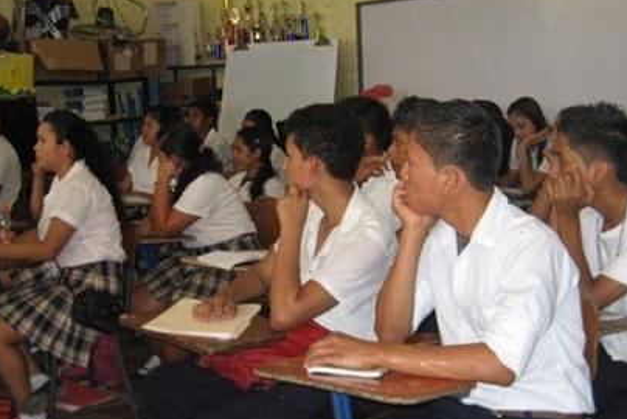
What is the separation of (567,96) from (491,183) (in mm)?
4040

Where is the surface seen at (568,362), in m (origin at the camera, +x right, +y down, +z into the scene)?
(0.53, 0.32, 2.09)

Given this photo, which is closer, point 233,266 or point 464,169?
point 464,169

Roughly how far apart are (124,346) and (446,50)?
290 cm

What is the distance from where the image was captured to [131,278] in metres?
4.03

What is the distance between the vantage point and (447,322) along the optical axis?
2.24 m

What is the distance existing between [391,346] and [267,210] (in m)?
2.46

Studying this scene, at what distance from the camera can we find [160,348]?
402 centimetres

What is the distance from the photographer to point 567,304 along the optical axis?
2081 mm

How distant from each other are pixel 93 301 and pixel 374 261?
126 centimetres

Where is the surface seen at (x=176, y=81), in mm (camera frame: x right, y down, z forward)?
(-1170, -1090, 8370)

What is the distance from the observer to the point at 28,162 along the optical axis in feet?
23.6

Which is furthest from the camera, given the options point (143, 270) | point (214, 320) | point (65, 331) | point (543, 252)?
point (143, 270)

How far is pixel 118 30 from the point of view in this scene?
8.00m

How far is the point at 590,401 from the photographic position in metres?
2.10

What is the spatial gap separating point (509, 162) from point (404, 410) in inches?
136

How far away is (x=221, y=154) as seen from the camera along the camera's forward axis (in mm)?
6733

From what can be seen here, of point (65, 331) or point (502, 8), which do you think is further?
point (502, 8)

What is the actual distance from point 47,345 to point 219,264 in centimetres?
68

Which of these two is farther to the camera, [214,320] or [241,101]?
[241,101]

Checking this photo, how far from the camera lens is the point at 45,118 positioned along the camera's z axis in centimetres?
384

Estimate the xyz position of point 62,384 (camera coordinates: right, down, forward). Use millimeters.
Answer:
(-1022, 712, 3946)

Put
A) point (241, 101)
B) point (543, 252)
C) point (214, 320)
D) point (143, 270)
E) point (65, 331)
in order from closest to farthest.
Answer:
point (543, 252), point (214, 320), point (65, 331), point (143, 270), point (241, 101)
